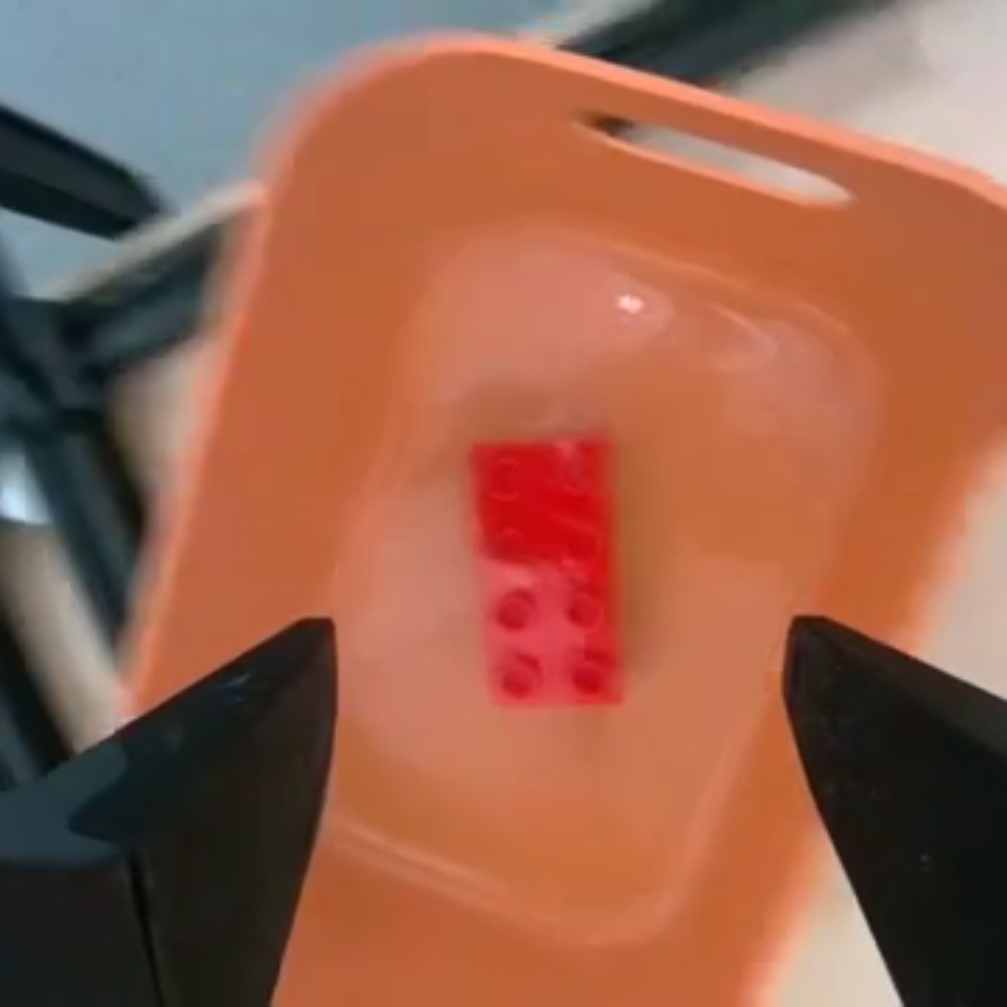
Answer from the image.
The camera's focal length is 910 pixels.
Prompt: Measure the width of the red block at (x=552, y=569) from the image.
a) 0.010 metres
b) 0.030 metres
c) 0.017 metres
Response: b) 0.030 metres

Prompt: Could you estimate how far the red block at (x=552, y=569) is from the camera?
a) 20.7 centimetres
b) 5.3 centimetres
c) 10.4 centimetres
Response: a) 20.7 centimetres

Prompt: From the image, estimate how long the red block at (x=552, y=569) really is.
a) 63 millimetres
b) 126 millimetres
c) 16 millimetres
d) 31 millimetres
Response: a) 63 millimetres

